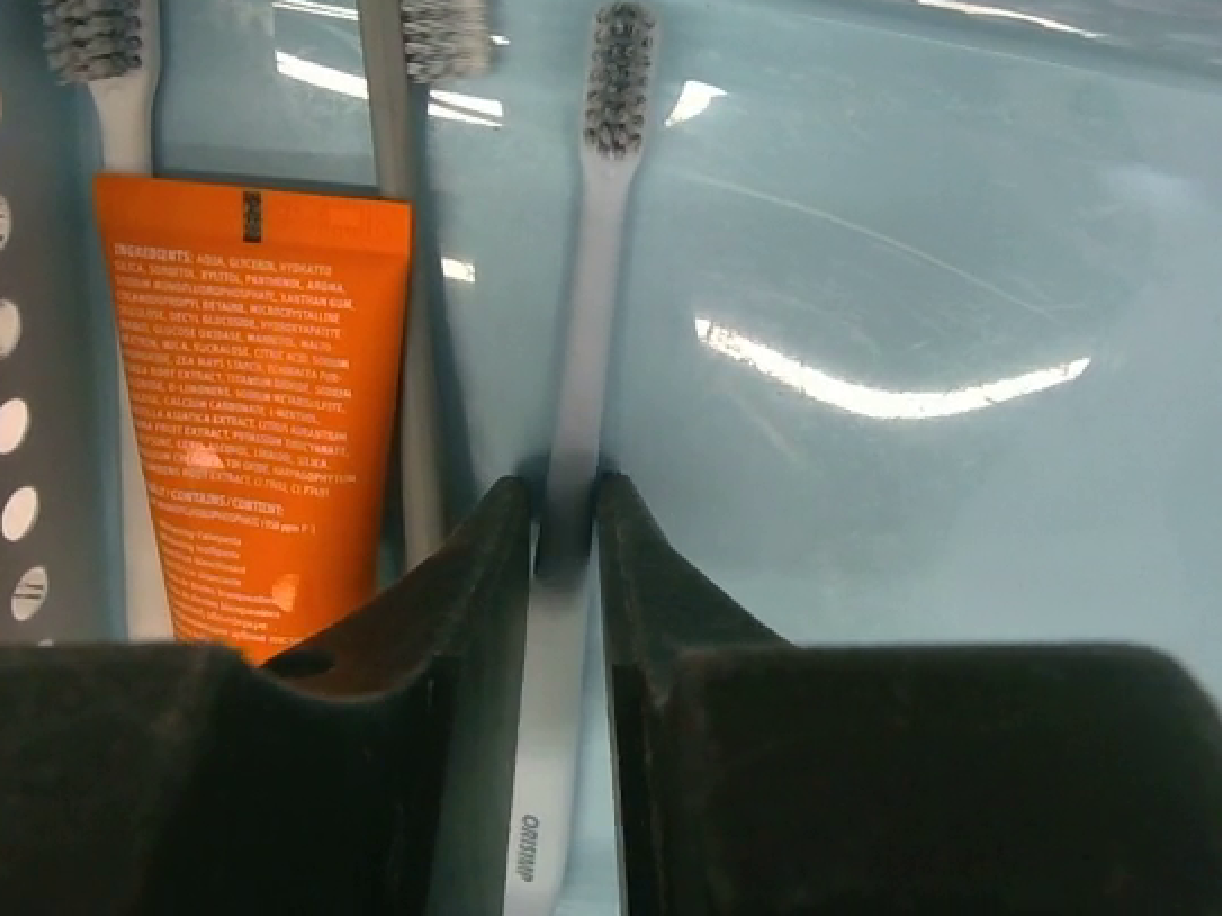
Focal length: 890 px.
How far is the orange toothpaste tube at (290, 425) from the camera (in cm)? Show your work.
Real size ≈ 3.8 cm
Edges: (133, 413), (391, 434)
Apparent size = √((391 - 133)² + (434 - 413)²) = 259 px
Distance = focal length · real size / apparent size = 890 · 3.8 / 259 = 13.1 cm
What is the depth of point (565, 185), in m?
0.130
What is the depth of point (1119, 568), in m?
0.156
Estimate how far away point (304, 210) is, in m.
0.121
